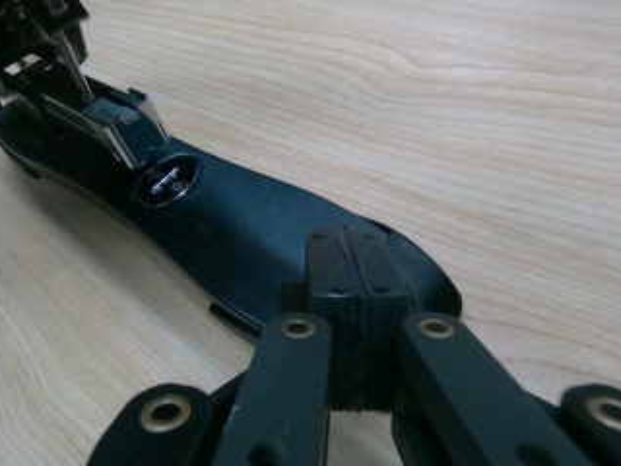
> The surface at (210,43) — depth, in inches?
about 10.0 inches
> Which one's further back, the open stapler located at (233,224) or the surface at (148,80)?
the surface at (148,80)
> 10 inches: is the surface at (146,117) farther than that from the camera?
no
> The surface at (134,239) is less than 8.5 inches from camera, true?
yes
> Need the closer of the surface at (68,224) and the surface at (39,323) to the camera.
the surface at (39,323)
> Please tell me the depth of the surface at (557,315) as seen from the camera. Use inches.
about 4.5 inches
